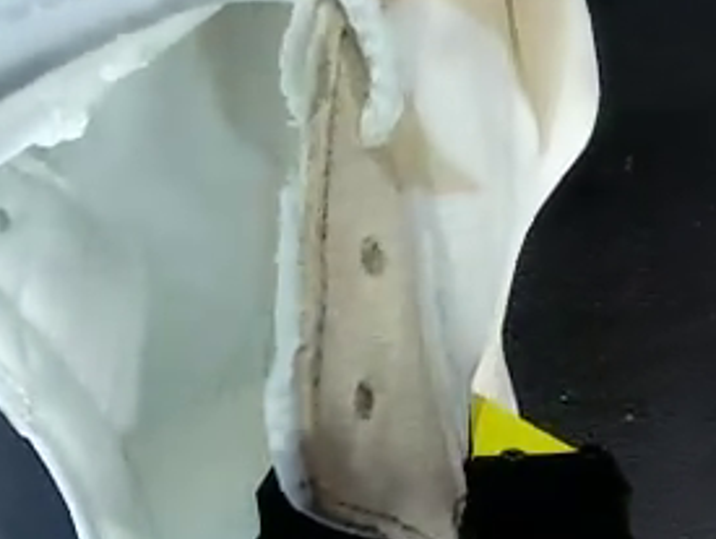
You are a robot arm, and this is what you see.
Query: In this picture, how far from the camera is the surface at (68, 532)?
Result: 32.6 cm
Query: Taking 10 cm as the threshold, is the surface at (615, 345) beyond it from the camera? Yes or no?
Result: Yes
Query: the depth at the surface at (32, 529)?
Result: 35.2 cm
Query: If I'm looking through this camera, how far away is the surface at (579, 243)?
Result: 17.8 cm
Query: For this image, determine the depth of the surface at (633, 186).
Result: 16.8 cm
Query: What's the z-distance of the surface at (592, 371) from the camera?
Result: 18.2 cm
